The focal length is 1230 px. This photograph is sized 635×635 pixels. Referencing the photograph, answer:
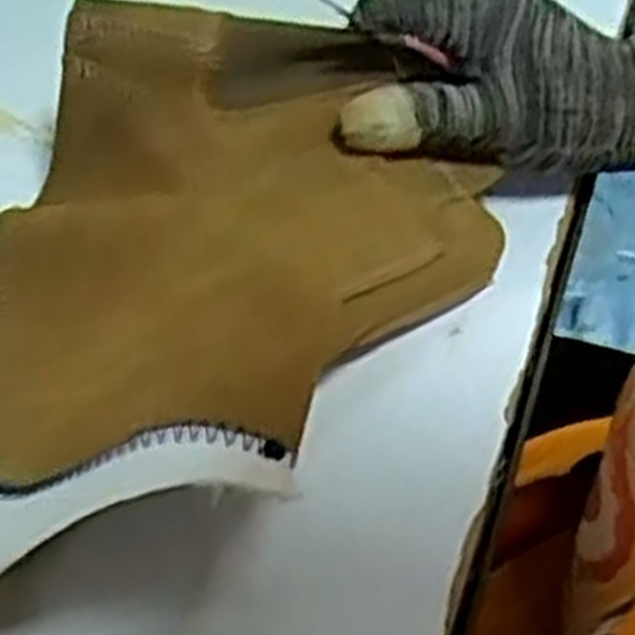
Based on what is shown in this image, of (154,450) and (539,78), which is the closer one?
(154,450)

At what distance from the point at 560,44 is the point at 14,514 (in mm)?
271

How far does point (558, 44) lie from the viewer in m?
0.47

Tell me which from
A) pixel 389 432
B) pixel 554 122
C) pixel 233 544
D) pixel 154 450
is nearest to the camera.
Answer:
pixel 154 450

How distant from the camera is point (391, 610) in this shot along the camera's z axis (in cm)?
39.0

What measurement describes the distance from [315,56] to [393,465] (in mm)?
161

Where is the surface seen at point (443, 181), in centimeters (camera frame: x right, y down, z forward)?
(4.8, -5.2, 47.2)

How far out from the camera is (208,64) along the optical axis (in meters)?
0.45

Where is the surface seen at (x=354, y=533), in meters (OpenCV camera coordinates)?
(0.012, 0.069, 0.399)

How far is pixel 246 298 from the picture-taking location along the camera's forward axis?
1.240 ft

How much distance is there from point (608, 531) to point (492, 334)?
0.09 metres

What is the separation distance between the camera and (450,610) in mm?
389

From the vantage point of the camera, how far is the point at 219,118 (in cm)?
45.3

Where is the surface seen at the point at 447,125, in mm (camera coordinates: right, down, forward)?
(49, -72, 463)

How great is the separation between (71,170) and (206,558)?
0.15m

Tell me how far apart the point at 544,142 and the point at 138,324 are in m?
0.18

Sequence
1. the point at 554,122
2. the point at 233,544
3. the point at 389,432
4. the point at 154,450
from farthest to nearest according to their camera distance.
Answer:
the point at 554,122 > the point at 389,432 > the point at 233,544 > the point at 154,450

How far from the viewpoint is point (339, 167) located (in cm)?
46.3

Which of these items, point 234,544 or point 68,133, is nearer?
point 234,544

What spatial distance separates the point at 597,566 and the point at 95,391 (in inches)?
6.61

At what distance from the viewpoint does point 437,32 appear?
474 millimetres

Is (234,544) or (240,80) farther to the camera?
(240,80)

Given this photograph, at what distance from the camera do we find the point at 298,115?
462 mm
